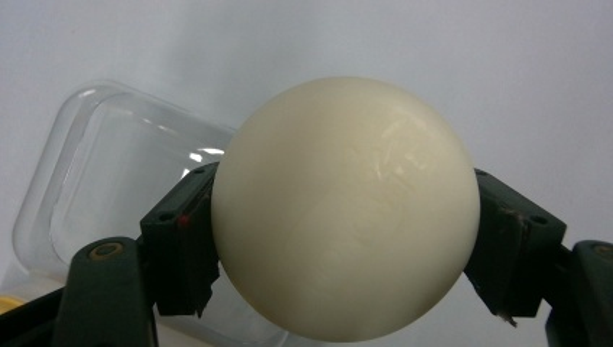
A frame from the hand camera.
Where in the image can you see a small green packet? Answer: I can't answer that: there isn't a small green packet in the photo.
